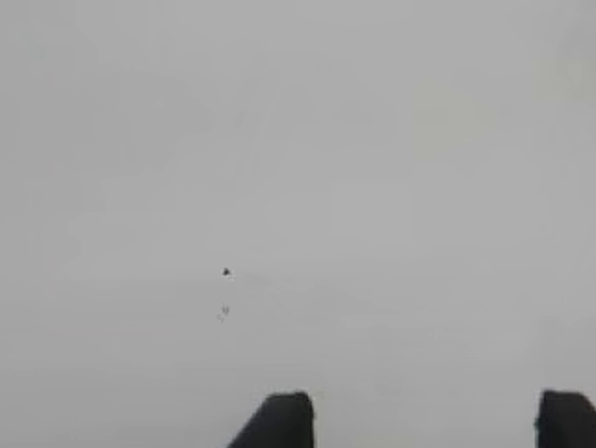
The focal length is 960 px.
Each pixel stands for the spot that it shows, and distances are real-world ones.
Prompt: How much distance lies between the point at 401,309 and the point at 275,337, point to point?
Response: 5 cm.

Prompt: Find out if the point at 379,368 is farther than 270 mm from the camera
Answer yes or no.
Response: Yes.

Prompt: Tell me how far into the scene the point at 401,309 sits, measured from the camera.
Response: 39 cm.

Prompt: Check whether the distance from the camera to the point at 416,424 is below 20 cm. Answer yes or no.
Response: No.

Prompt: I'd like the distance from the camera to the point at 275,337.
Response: 40 cm.

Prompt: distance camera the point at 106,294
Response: 42 cm.

